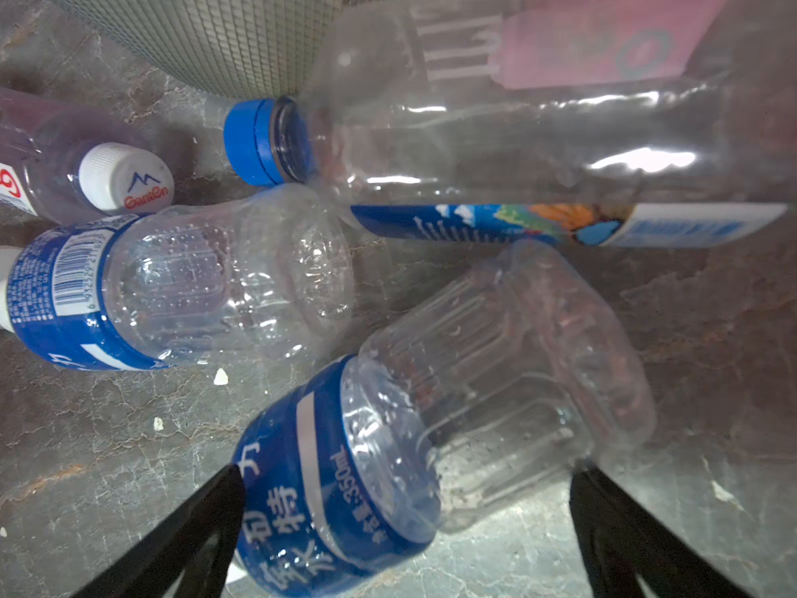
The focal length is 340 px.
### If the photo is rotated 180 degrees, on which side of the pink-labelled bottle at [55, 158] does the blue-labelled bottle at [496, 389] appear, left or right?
left

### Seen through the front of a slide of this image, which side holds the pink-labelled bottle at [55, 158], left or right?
left

